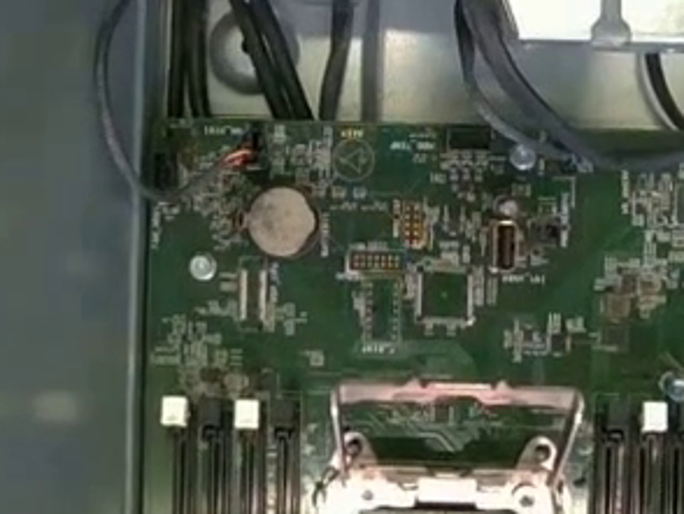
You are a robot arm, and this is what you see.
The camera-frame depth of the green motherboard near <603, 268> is 11 in.
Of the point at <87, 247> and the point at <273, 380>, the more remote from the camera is the point at <273, 380>.
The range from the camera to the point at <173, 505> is 11 in.
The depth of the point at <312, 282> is 11 in.
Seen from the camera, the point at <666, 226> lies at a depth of 11 in.
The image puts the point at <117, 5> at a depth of 10 in.
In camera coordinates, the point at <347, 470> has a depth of 11 in.
